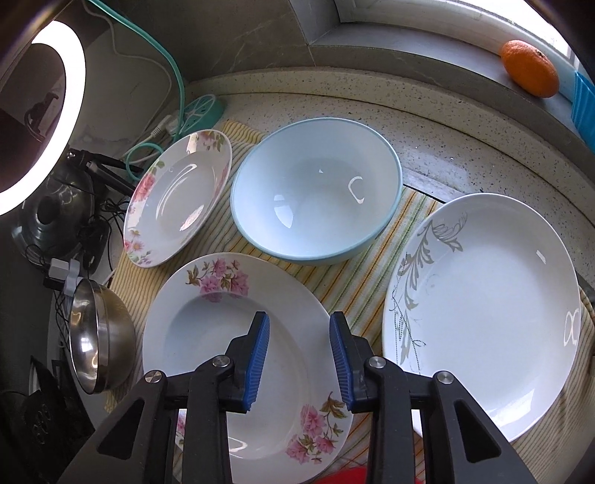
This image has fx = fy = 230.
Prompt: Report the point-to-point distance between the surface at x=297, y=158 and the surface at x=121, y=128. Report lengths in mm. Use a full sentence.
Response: distance from the surface at x=297, y=158 to the surface at x=121, y=128 is roughly 458 mm

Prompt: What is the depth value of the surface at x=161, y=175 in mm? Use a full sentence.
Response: From the viewpoint of this photo, the surface at x=161, y=175 is 262 mm away.

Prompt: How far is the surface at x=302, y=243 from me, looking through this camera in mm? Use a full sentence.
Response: From the viewpoint of this photo, the surface at x=302, y=243 is 153 mm away.

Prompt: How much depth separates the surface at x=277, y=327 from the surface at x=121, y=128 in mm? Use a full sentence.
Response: Behind the surface at x=277, y=327, at a greater camera distance, sits the surface at x=121, y=128, by 168 mm.

